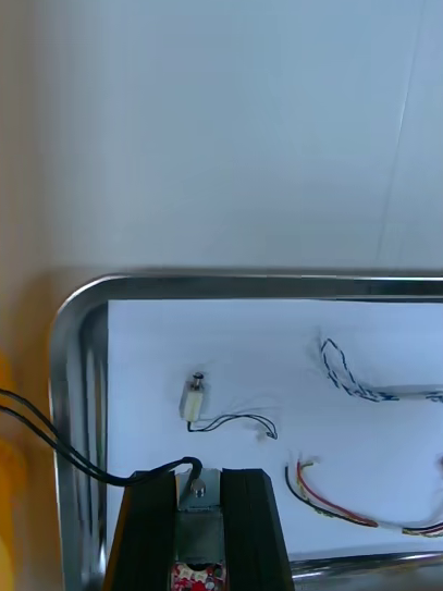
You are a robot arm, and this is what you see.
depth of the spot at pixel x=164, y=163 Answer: I'd say 214 millimetres.
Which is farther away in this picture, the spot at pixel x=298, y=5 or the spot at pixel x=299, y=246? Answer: The spot at pixel x=299, y=246 is further.
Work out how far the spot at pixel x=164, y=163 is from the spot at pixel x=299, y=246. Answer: 88 millimetres
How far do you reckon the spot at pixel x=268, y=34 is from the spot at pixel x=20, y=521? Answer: Around 313 millimetres, point to point.
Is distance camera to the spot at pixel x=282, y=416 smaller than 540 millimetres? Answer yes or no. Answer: yes
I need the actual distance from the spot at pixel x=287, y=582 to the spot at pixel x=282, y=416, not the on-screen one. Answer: That's roughly 201 millimetres.
